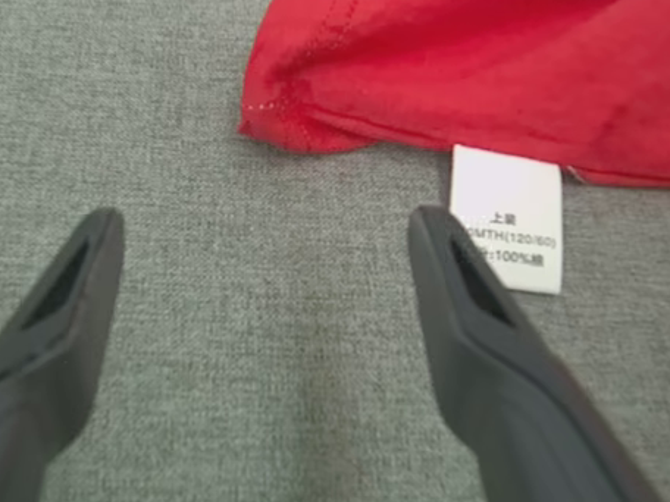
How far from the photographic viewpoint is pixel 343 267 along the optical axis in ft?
0.524

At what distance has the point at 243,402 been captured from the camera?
0.142 metres

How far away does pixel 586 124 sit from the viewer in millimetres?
180

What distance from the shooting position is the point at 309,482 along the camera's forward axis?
0.454 ft

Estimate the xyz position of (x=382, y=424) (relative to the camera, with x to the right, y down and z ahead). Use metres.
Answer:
(0.009, 0.033, 0.146)

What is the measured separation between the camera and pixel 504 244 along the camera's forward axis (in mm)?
167

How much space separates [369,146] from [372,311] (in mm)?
44

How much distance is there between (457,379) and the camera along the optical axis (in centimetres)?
8.6

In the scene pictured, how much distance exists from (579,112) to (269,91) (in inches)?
3.07

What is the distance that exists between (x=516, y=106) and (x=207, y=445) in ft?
0.349

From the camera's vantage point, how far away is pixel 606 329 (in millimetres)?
167

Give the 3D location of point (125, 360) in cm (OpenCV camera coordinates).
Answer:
(-4.1, 2.1, 14.1)

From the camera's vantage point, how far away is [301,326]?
0.498 ft

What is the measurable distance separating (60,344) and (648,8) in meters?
0.179

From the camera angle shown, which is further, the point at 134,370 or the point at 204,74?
the point at 204,74

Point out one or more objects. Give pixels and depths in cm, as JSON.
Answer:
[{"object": "care label", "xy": [509, 217], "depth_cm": 17.0}]

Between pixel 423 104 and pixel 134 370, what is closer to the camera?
pixel 134 370
